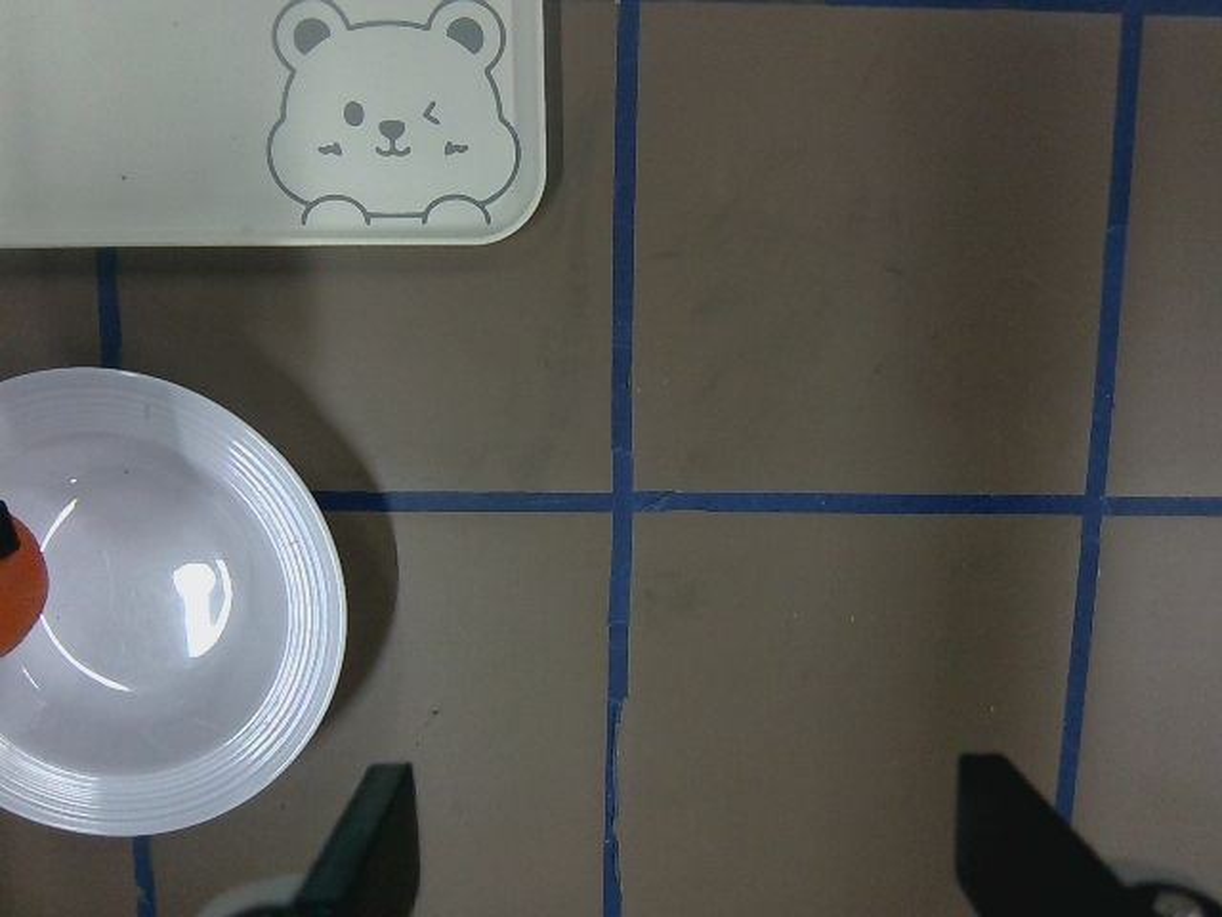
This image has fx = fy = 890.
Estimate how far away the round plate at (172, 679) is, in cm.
43.5
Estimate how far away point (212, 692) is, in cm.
43.7
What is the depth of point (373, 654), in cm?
45.0
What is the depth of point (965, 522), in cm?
44.8
